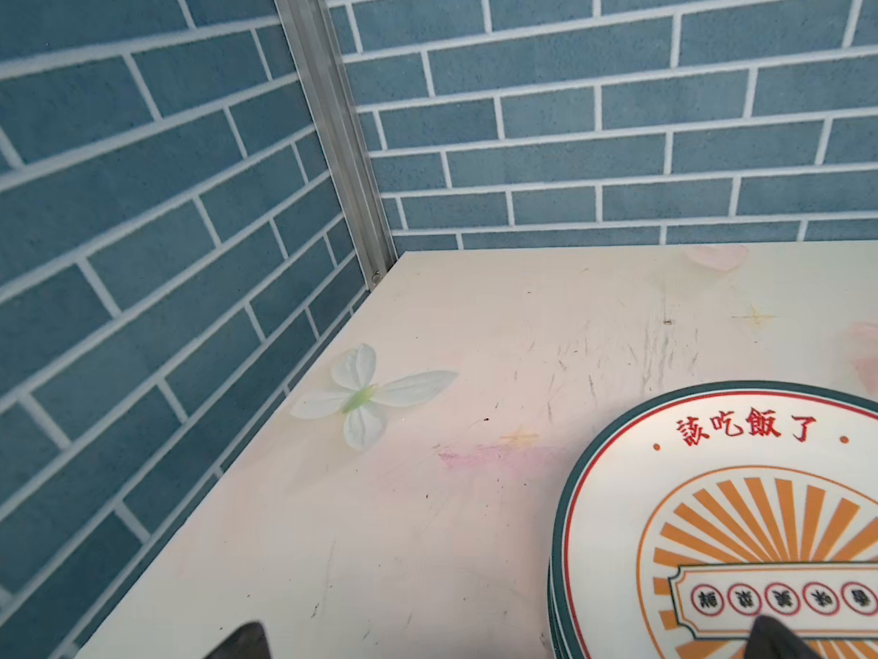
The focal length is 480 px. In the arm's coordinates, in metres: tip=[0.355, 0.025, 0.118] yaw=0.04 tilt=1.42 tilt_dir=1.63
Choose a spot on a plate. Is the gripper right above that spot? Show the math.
Plate: at (753, 498)
Where the gripper would land: below the image
Error right in the image ≈ 0.102 m
Error up in the image ≈ 0.088 m
Image right, in the arm's axes = (cos(yaw), sin(yaw)) = (cos(0.04), sin(0.04)) = (0.999, 0.040)
Image up, in the arm's axes = (-sin(yaw), cos(yaw)) = (-0.040, 0.999)
Move = error right · image right + error up · image up = 0.102 · (0.999, 0.040) + 0.088 · (-0.040, 0.999) = (0.098, 0.092) m
New position = tip + move = (0.355, 0.025) + (0.098, 0.092) = (0.453, 0.117) m
Length of the move = √(0.098² + 0.092²) = 0.134 m
Lined up (within 0.02 m)? 0.134 ≥ 0.02, so no
